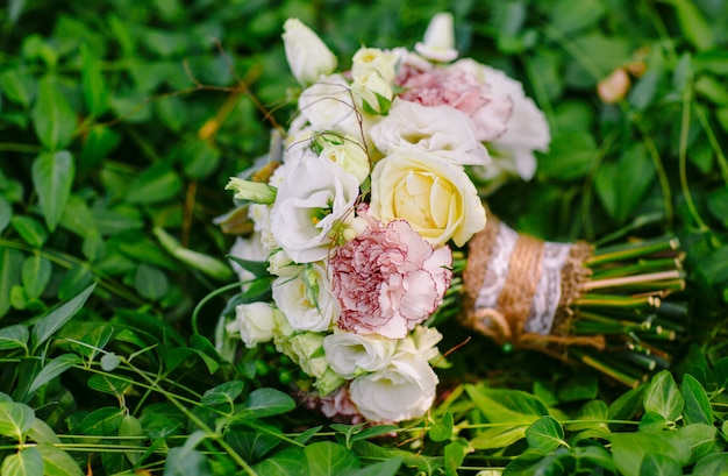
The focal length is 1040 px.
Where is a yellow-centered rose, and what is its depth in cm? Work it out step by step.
Location: (427, 197)
Opposite edges: (373, 170), (484, 226)
Apparent size = sqrt((484 - 373)^2 + (226 - 170)^2) = 124 px
Actual size ≈ 6.5 cm
Depth = focal length * actual size / apparent size = 1040 * 6.5 / 124 = 54.5 cm
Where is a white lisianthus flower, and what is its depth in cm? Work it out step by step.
Location: (518, 128)
Opposite edges: (493, 68), (528, 179)
Apparent size = sqrt((528 - 493)^2 + (179 - 68)^2) = 116 px
Actual size ≈ 7.4 cm
Depth = focal length * actual size / apparent size = 1040 * 7.4 / 116 = 66.3 cm
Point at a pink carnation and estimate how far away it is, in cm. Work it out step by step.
Location: (389, 279)
Opposite edges: (338, 318), (447, 247)
Apparent size = sqrt((447 - 338)^2 + (318 - 247)^2) = 130 px
Actual size ≈ 6.5 cm
Depth = focal length * actual size / apparent size = 1040 * 6.5 / 130 = 52.0 cm
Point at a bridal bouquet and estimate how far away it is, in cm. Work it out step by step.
Location: (371, 213)
Opposite edges: (312, 391), (441, 14)
Apparent size = sqrt((441 - 312)^2 + (391 - 14)^2) = 398 px
Actual size ≈ 21.0 cm
Depth = focal length * actual size / apparent size = 1040 * 21.0 / 398 = 54.9 cm
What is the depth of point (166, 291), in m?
0.657
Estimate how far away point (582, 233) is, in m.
0.737
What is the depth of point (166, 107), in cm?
73.3
